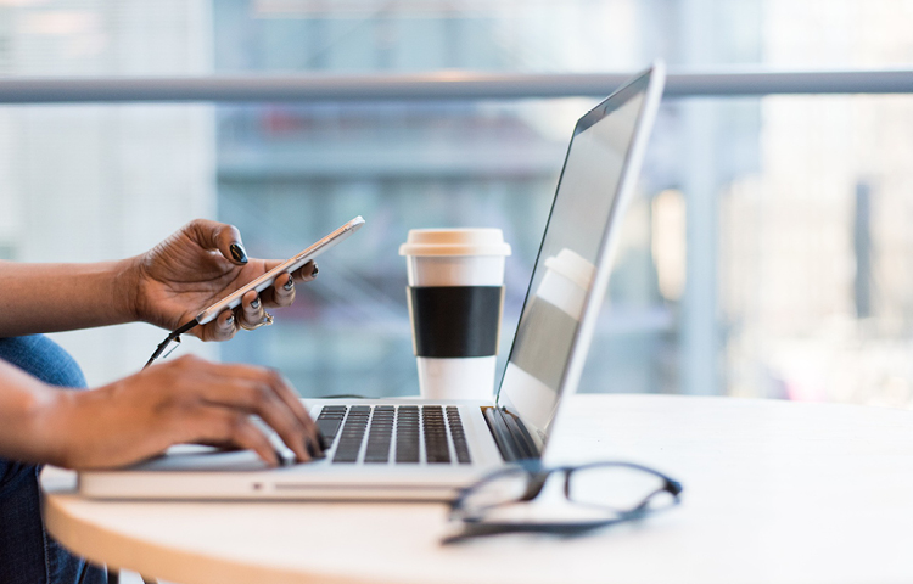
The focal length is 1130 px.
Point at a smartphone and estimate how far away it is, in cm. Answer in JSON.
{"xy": [280, 270], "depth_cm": 77.8}
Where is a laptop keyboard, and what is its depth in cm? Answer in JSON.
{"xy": [395, 433], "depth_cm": 64.3}
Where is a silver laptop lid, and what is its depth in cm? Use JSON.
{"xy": [577, 252], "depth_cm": 65.4}
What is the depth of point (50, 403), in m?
0.57
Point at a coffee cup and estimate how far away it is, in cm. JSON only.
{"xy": [455, 308], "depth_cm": 89.0}
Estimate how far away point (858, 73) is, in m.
1.02
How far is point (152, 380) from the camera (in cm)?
56.8
